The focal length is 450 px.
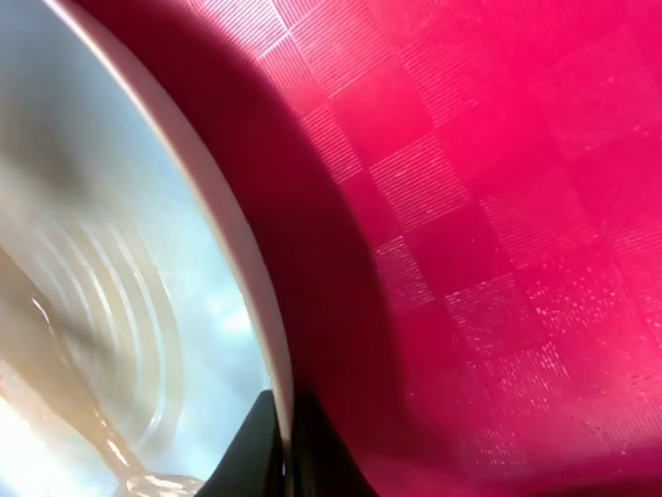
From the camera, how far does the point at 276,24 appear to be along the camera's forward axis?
0.070 m

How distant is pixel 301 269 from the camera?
0.084 metres

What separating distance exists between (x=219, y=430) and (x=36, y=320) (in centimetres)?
5.9

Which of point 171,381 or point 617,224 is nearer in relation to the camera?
point 617,224

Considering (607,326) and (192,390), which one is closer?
(607,326)

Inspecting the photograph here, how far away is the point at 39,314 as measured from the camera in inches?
4.36

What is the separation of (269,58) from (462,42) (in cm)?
3.0

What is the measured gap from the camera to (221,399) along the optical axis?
0.315ft

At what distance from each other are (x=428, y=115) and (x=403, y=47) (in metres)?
0.010

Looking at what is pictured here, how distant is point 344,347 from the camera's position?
8.7 centimetres

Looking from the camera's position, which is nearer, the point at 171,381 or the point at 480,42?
the point at 480,42

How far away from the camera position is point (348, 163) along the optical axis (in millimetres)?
75

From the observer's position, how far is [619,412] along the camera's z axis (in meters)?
0.075

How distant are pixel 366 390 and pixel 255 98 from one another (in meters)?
0.059

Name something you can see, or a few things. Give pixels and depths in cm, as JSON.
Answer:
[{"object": "tray floor", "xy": [512, 207], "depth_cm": 6.9}]

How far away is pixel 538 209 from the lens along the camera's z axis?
0.223ft

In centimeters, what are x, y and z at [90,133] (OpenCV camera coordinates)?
(-4.6, -2.2, 8.2)

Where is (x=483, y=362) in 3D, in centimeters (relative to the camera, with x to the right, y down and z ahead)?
(2.6, 1.9, 7.9)
